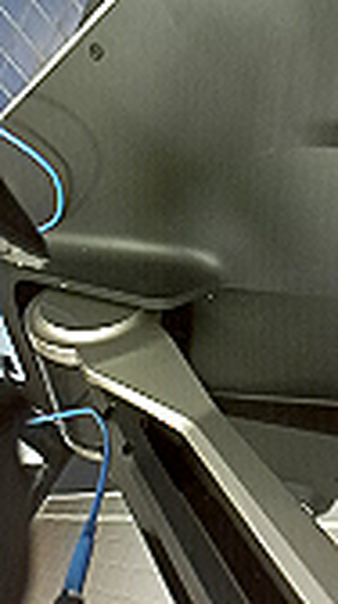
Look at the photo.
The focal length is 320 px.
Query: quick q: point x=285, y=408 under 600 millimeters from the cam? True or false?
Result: True
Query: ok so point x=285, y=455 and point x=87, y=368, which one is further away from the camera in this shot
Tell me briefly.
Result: Point x=285, y=455, it's more distant.
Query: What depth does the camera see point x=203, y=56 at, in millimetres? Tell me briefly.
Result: The depth is 203 millimeters.
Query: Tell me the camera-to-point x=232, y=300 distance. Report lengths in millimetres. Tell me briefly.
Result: 335 millimeters from the camera.
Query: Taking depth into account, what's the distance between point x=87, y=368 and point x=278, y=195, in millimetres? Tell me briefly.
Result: That's roughly 193 millimeters.
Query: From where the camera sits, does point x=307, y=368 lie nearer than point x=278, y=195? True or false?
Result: False
